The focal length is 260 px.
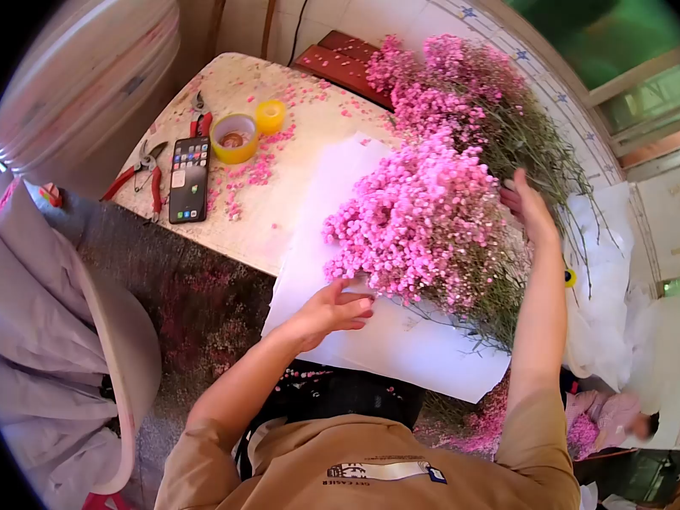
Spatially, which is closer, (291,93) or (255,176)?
(255,176)

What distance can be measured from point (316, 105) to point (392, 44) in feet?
1.17

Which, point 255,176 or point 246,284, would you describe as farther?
point 246,284

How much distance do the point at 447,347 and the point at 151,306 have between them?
3.542ft

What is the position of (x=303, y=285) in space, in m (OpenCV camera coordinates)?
(-0.063, 0.052, 0.440)

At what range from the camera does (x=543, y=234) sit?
13.06 inches

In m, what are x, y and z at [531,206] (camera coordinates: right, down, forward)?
(0.315, -0.086, 0.346)

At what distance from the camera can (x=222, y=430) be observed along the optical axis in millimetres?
276

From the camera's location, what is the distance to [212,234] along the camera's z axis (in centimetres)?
42.2

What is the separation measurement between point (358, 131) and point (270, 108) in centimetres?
20.6

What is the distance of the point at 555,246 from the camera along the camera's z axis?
0.32m

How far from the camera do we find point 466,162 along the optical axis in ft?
1.11

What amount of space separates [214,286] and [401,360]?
758 mm

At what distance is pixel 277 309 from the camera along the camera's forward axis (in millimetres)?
443

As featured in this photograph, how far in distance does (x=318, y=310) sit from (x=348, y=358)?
0.634 feet

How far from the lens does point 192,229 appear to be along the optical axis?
41.3 centimetres

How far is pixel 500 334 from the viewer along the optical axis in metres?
0.47

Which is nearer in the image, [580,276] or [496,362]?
[496,362]

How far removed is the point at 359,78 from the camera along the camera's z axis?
589mm

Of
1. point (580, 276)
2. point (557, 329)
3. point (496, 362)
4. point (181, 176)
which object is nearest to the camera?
point (557, 329)

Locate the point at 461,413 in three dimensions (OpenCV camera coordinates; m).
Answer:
(0.610, 0.823, 1.068)

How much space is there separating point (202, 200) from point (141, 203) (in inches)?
5.71

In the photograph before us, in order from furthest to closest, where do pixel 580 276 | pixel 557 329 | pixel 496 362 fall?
1. pixel 580 276
2. pixel 496 362
3. pixel 557 329
